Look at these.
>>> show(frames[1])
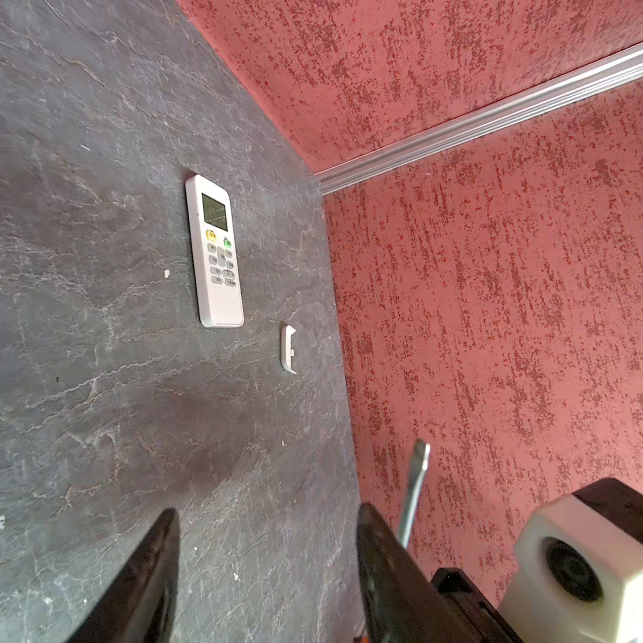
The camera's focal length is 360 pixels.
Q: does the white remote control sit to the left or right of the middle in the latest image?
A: Left.
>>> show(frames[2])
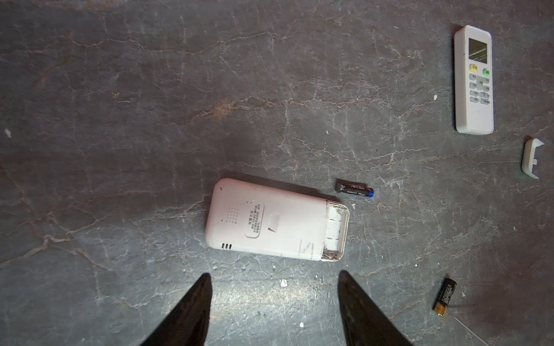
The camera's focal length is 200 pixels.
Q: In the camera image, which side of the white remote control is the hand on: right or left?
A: Left.
